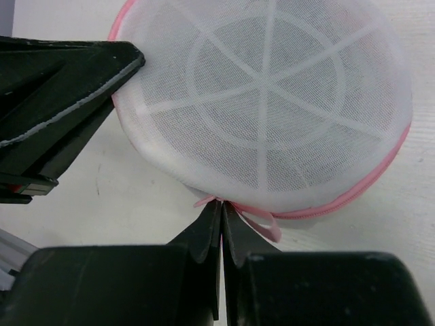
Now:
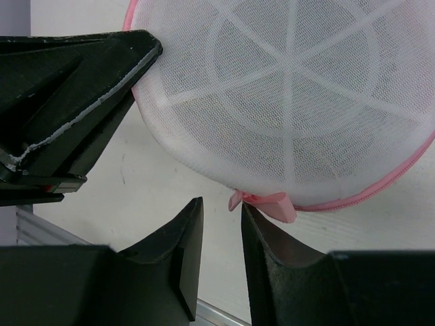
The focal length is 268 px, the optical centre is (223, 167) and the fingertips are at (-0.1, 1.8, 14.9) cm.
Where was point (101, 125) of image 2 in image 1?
[78, 128]
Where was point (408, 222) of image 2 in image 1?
[372, 235]
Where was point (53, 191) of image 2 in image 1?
[21, 192]
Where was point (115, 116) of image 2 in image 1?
[93, 121]
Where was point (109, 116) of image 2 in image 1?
[87, 120]
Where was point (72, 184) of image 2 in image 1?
[42, 186]
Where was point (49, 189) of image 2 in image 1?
[17, 190]
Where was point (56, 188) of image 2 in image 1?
[24, 189]
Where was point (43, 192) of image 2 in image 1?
[10, 192]
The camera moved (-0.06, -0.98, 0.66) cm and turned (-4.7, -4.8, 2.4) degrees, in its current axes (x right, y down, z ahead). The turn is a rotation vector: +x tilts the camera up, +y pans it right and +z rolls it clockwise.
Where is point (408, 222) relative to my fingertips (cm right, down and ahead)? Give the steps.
In image 1: (372, 235)
Lens distortion: small
Corrected for the turn = (372, 235) rotated by (4.7, 4.8, -2.4) degrees = (402, 208)
Disparity in y = 208 - 222 = -14 px
Pixels from centre = 208 - 167 = 41 px
Depth = (focal length * move down - pixels from centre * move ahead) / disparity = (268 * (-0.98) - 41 * 0.66) / (-14) = (-262.64 - 27.06) / (-14) = -289.7 / (-14) = 20.7 cm
Right of the camera ~ 14.6 cm
Down from the camera ~ 4.3 cm
From the fingertips = (right, down, depth) - fingertips = (14.6, 4.3, 20.7) - (-0.1, 1.8, 14.9) = (14.7, 2.5, 5.8) cm
Between the fingers? no
